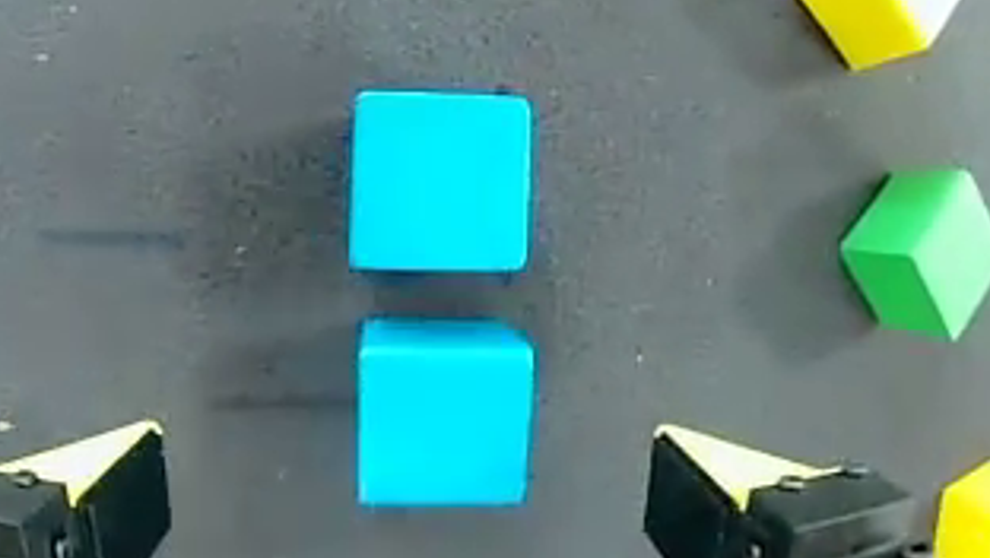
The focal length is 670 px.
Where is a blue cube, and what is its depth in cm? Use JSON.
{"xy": [448, 385], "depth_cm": 11.2}
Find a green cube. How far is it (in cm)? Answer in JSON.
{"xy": [921, 255], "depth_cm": 11.7}
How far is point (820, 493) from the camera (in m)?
0.067
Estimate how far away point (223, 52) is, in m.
0.140
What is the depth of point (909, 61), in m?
0.149
